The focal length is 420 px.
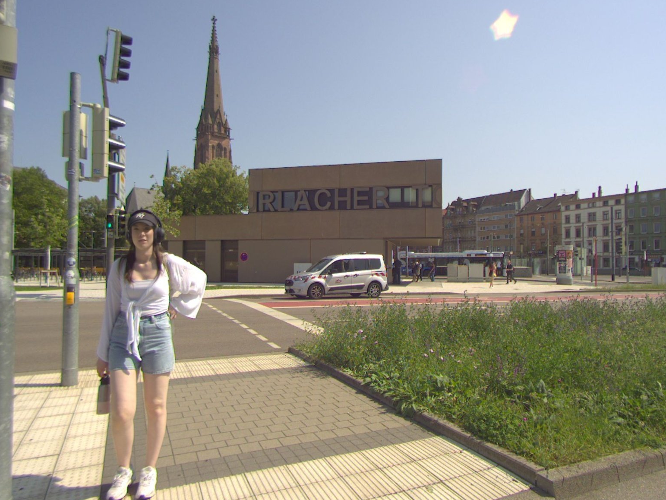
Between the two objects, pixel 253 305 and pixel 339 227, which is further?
pixel 339 227

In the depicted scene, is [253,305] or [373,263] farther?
[373,263]

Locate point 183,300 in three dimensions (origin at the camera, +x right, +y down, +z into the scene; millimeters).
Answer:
(-1018, 333, 2875)

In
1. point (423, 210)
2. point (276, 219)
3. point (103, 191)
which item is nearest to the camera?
point (103, 191)

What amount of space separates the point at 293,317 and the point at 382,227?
17.4 m

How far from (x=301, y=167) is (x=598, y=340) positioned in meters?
23.8

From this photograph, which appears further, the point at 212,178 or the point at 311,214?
the point at 212,178

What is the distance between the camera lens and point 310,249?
91.8ft

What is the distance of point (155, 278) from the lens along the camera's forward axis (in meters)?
2.66

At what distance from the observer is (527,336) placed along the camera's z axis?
19.4 ft

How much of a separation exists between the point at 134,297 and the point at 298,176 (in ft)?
85.8

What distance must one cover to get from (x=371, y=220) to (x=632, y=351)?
835 inches

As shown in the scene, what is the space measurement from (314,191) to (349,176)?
2487 millimetres

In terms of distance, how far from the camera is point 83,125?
202 inches

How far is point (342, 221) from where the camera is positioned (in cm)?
2750

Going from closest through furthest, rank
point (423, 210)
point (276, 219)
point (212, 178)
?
point (423, 210), point (276, 219), point (212, 178)

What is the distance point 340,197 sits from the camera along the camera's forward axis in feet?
91.2

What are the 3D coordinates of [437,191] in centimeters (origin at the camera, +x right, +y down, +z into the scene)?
(641, -348, 2623)

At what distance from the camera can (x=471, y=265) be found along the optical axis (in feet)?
111

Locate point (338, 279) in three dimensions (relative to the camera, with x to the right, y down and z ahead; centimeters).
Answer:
(22, 114, 1713)

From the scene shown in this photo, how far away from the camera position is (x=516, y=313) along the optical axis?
291 inches

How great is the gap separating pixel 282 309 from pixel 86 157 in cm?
773

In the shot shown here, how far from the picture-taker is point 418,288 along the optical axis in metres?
21.7
